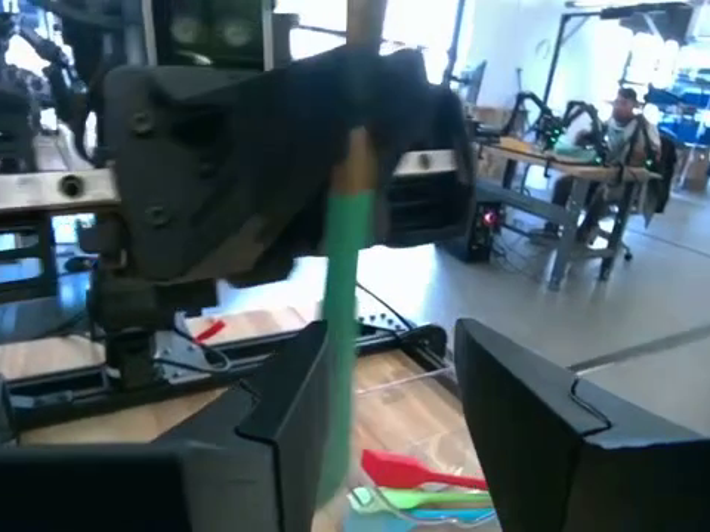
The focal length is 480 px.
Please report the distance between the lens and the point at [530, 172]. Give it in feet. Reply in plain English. Looking through the camera, the point at [530, 172] is about 12.4 feet away.
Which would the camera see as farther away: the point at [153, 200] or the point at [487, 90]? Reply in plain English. Between the point at [153, 200] and the point at [487, 90], the greater distance from the camera belongs to the point at [487, 90].
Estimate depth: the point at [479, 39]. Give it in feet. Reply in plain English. Seen from the camera, the point at [479, 39] lies at a depth of 13.8 feet.
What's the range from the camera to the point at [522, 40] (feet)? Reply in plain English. The distance between the camera and the point at [522, 40] comes out to 13.9 feet.
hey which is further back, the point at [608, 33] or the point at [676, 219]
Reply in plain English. Comparing how far the point at [608, 33] and the point at [676, 219] are from the camera, the farther is the point at [676, 219].
